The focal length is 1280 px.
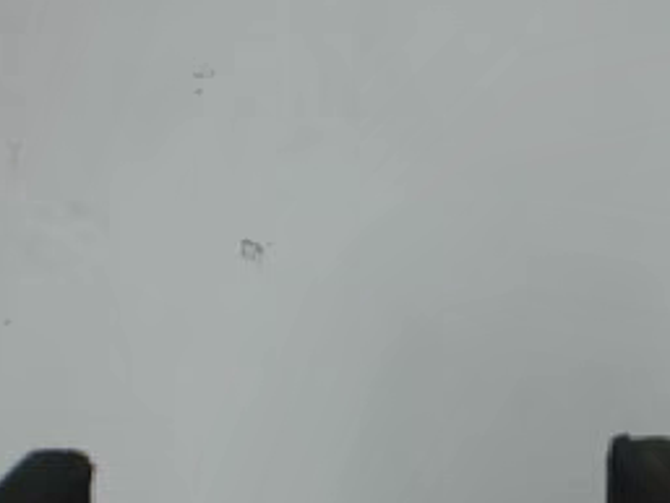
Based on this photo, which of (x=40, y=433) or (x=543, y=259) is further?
(x=543, y=259)

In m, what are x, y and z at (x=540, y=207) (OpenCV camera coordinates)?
(0.069, -0.015, 0.428)

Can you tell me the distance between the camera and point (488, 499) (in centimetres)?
36.3

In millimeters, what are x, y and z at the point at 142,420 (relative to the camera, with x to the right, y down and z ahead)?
(-57, 50, 381)

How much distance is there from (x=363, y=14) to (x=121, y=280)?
0.147 m

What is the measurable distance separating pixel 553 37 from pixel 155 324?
0.187 meters

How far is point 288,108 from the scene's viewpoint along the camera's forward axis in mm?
458

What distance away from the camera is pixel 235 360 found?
0.393 m

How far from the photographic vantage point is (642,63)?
46.7cm

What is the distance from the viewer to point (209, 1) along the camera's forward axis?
0.494 m

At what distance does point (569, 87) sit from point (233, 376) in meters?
0.168

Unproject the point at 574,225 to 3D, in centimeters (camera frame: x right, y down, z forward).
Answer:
(8.0, -0.9, 42.3)

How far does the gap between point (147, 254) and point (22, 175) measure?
5.7 centimetres

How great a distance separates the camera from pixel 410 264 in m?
0.415

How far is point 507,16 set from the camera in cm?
48.4

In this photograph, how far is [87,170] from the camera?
1.451ft

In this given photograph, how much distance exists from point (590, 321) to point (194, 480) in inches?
5.21

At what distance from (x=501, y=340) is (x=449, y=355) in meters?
0.017

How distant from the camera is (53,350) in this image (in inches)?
15.63
